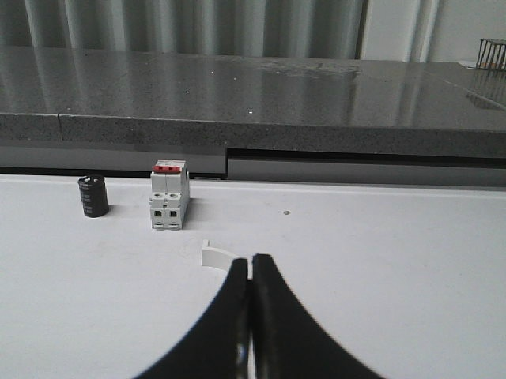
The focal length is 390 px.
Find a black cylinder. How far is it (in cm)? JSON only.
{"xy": [92, 185], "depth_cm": 47.1}
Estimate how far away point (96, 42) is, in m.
1.076
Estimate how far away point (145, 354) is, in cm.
31.1
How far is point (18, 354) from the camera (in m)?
0.307
